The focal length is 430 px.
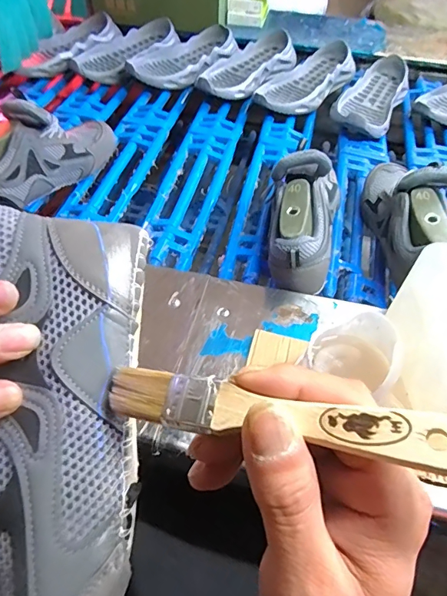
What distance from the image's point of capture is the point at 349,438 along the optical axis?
16.6cm

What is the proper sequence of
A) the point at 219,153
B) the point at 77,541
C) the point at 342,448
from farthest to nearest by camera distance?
the point at 219,153 → the point at 77,541 → the point at 342,448

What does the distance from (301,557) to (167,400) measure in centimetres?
8.6

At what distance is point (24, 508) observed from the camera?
19.8 centimetres

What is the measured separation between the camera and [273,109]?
2.838 ft

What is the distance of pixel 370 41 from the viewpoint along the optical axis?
107.1 cm

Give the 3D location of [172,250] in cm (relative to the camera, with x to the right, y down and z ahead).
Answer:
(-7.7, -7.1, 65.0)

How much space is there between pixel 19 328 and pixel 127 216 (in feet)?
2.640

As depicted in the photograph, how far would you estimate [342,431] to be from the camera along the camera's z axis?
167 mm

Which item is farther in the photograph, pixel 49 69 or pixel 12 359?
pixel 49 69

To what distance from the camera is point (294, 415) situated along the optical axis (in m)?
0.176

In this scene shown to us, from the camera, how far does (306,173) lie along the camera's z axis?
0.589 metres

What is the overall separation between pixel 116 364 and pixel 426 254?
1.008ft

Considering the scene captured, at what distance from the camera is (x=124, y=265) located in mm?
245

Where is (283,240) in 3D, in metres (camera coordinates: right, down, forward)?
(0.072, -0.070, 0.522)

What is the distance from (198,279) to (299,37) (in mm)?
845

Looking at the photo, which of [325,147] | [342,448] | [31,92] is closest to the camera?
[342,448]

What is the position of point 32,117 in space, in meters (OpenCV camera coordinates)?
(-0.276, -0.261, 0.628)

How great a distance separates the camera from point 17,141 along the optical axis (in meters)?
0.623

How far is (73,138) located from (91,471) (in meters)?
0.630

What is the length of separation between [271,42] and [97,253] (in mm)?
982

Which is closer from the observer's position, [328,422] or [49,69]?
[328,422]

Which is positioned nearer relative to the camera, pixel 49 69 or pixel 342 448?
pixel 342 448
